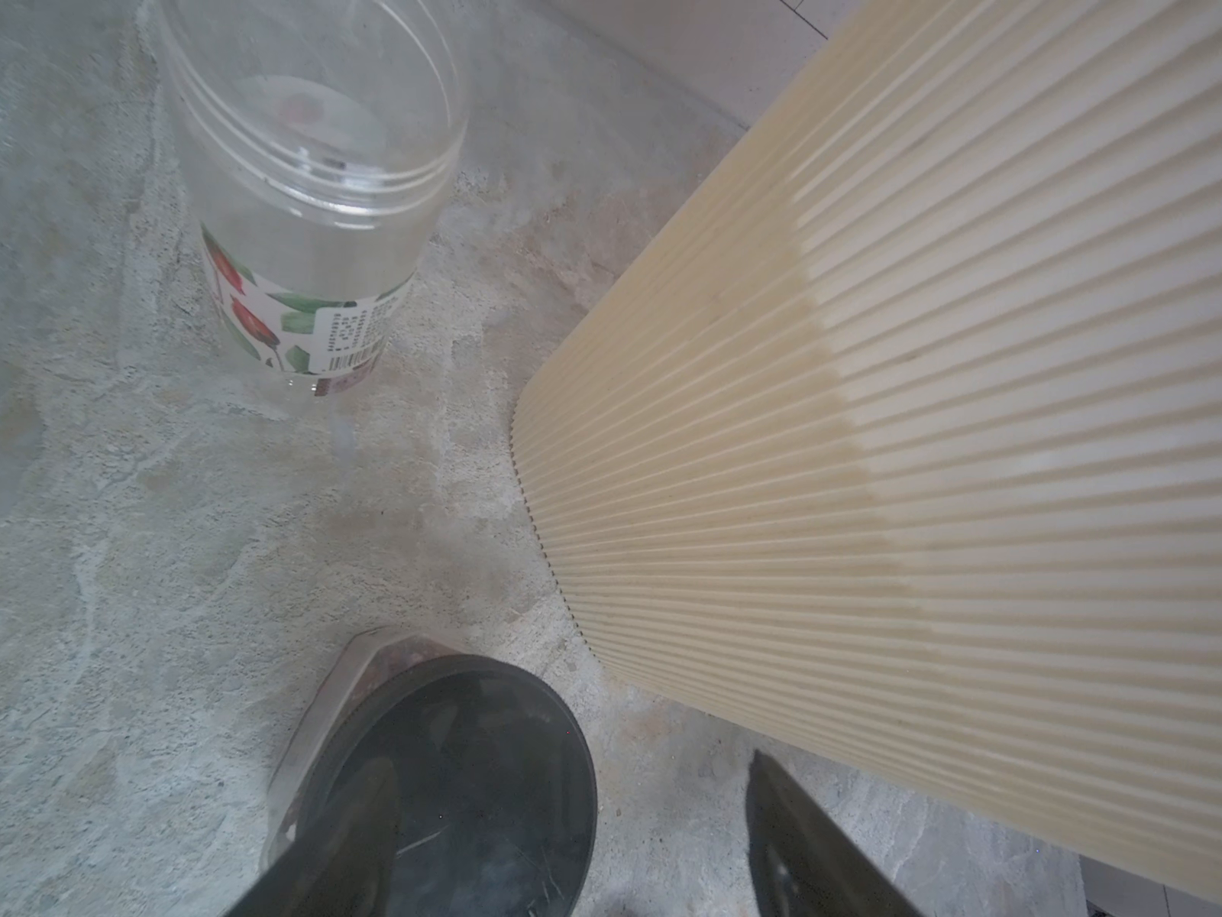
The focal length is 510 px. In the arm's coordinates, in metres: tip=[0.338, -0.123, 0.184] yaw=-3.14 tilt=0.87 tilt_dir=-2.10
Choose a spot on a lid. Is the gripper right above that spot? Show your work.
Lid: pixel (451, 785)
Spot straight below the gripper: (469, 720)
Offset right in the picture ≈ -0.004 m
Offset up in the picture ≈ -0.015 m
Picture right, in the arm's axes = (cos(yaw), sin(yaw)) = (cos(-3.14), sin(-3.14)) = (-1.000, -0.002)
Picture up, in the arm's axes = (-sin(yaw), cos(yaw)) = (0.002, -1.000)
Move = offset right × picture right + offset up × picture up = -0.004 × (-1.000, -0.002) + (-0.015) × (0.002, -1.000) = (0.004, 0.015) m
New position = tip + move = (0.338, -0.123) + (0.004, 0.015) = (0.342, -0.108) m
Distance to move = √(0.004² + 0.015²) = 0.016 m
Lined up (within 0.02 m)? 0.016 < 0.02, so yes
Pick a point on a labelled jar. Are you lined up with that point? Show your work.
Labelled jar: pixel (317, 213)
Spot straight below the gripper: (469, 720)
Offset right in the picture ≈ -0.053 m
Offset up in the picture ≈ 0.110 m
Picture right, in the arm's axes = (cos(yaw), sin(yaw)) = (cos(-3.14), sin(-3.14)) = (-1.000, -0.002)
Picture up, in the arm's axes = (-sin(yaw), cos(yaw)) = (0.002, -1.000)
Move = offset right × picture right + offset up × picture up = -0.053 × (-1.000, -0.002) + 0.110 × (0.002, -1.000) = (0.053, -0.110) m
New position = tip + move = (0.338, -0.123) + (0.053, -0.110) = (0.391, -0.233) m
Distance to move = √(0.053² + (-0.110)²) = 0.122 m
Lined up (within 0.02 m)? 0.122 ≥ 0.02, so no
